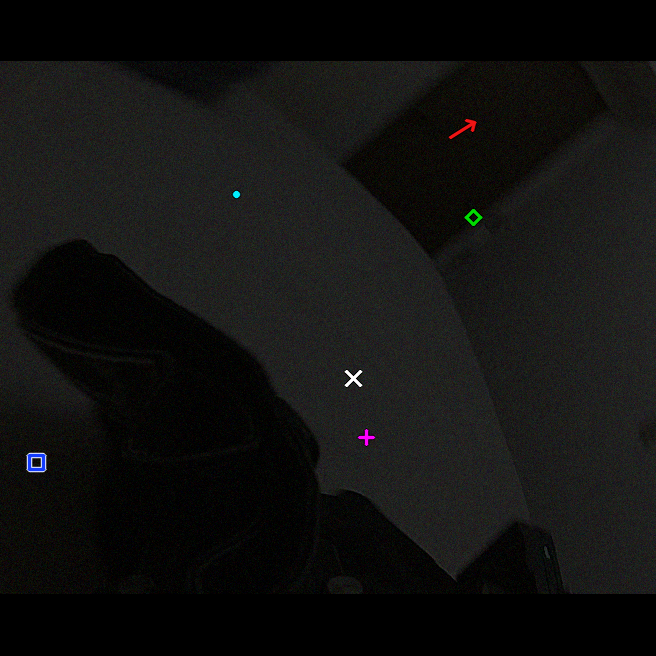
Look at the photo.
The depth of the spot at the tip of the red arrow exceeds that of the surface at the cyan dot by 1.764 meters.
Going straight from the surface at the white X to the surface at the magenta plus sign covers 0.087 meters.
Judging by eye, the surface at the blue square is 0.203 meters from the camera.
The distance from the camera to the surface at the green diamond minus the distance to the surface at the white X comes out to 2.217 meters.
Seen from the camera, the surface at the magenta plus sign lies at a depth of 0.496 meters.
